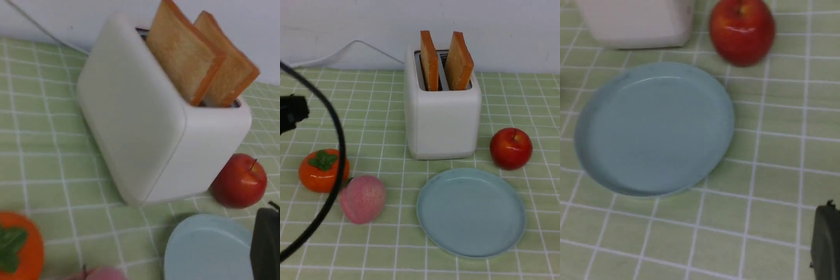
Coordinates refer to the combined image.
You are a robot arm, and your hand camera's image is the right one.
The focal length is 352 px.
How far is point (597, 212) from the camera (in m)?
0.38
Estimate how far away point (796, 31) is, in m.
0.47
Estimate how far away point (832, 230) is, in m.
0.09
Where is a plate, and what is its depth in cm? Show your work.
Location: (655, 129)
Edges: (574, 129), (734, 129)
Size in pixels = 734 - 574 = 160 px
Physical size ≈ 18.8 cm
Distance from the camera = focal length * physical size / size in pixels = 352 * 18.8 / 160 = 41.4 cm
